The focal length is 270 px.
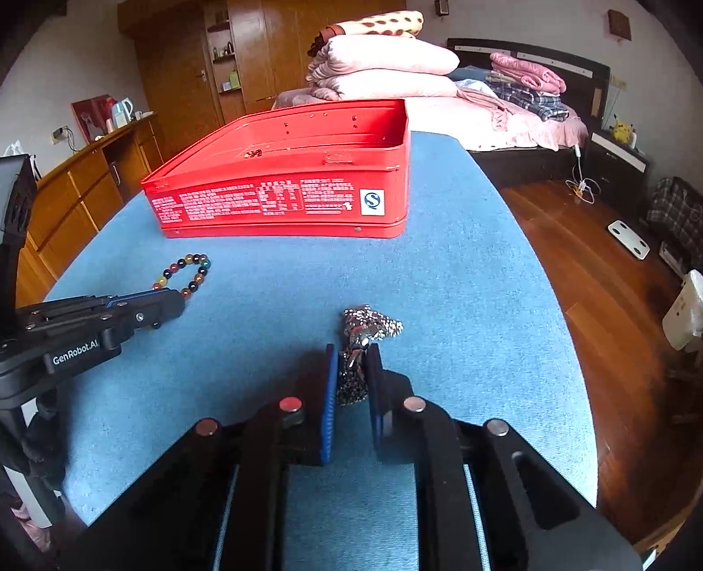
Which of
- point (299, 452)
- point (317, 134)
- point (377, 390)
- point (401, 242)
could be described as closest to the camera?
point (299, 452)

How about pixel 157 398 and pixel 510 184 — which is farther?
pixel 510 184

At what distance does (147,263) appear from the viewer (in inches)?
8.38

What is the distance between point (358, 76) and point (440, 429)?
1246 millimetres

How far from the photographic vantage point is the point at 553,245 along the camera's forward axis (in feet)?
3.124

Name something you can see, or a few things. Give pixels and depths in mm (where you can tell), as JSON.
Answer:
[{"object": "wooden cabinet", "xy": [85, 187]}, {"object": "round table", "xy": [484, 271], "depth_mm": 167}, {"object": "wooden floor", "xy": [572, 245], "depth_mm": 944}]

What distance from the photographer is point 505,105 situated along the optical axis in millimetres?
998

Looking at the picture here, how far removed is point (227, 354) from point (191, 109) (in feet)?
13.463

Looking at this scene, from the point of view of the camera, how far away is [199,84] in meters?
2.475

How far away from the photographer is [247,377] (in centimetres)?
12.9

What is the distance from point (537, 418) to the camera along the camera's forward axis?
0.098 meters

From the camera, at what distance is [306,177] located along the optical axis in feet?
0.562

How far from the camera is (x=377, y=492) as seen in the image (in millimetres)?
87

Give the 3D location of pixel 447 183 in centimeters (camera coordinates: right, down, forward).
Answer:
(9.9, -10.6, 25.8)

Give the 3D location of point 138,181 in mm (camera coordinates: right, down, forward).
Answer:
(-1436, -706, 1326)

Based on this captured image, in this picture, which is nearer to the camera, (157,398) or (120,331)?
(120,331)

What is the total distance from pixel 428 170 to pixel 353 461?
29.0cm

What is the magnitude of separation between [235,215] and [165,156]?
247.7cm
